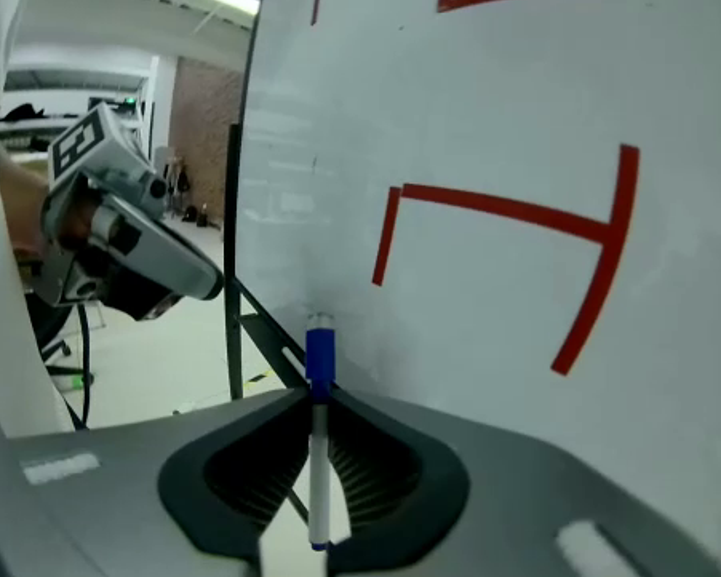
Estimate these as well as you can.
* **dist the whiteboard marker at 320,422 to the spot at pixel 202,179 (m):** 4.81
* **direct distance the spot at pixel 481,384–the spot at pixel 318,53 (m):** 0.35
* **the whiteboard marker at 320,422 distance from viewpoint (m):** 0.11
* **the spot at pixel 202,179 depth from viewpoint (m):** 3.48
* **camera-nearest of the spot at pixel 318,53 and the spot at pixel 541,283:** spot at pixel 541,283
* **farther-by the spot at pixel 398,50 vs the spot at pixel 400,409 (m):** 0.05
